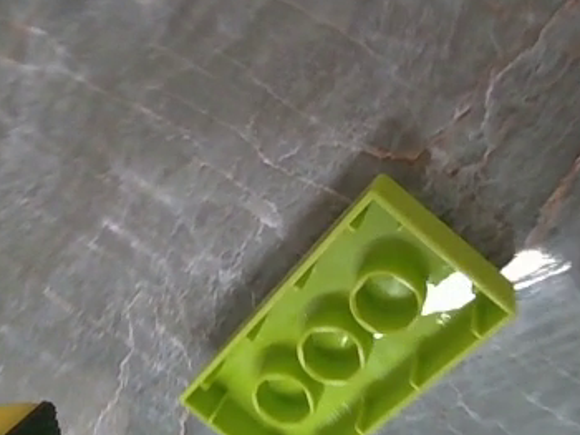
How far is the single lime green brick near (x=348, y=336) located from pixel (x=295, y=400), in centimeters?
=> Just about 2.4 cm.
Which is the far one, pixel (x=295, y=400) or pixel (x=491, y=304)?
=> Pixel (x=295, y=400), it's more distant.
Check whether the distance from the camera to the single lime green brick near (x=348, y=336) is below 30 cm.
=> Yes.
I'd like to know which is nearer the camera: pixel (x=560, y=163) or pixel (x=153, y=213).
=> Pixel (x=560, y=163), it seems.
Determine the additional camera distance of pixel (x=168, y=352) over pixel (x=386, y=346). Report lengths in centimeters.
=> Approximately 2.7 cm.
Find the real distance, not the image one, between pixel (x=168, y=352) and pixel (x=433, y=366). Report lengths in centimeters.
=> approx 6.3 cm
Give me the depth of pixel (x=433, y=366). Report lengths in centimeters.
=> 11.6 cm from the camera.
